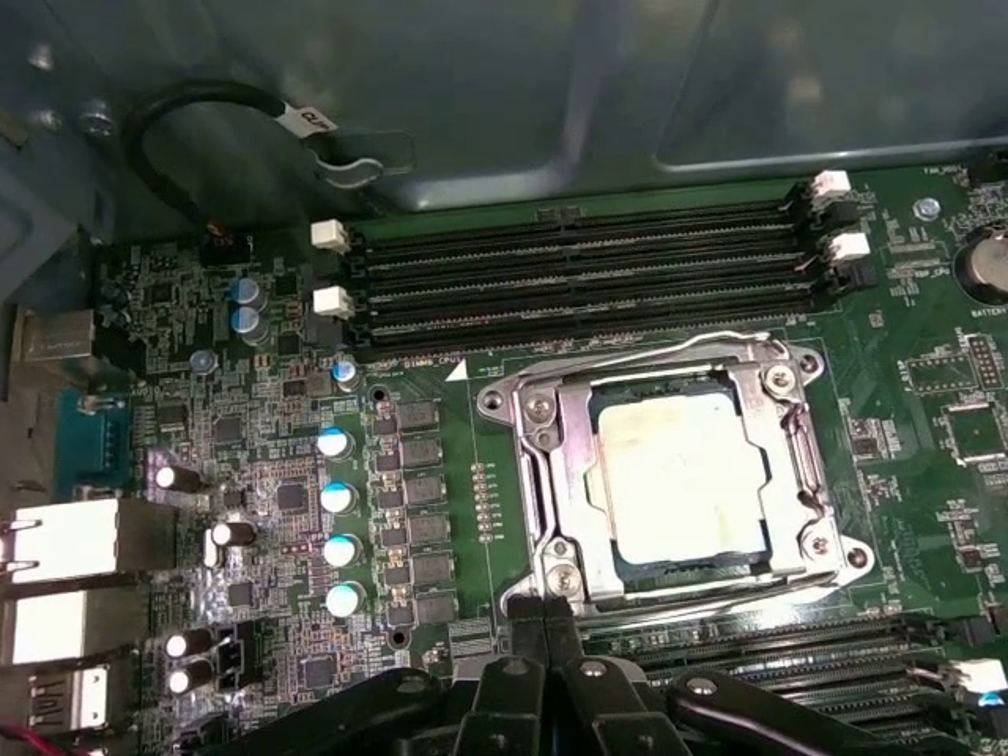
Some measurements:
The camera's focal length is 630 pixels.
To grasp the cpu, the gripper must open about 4.5cm.
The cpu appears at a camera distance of 16.8cm.
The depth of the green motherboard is 17.7cm.
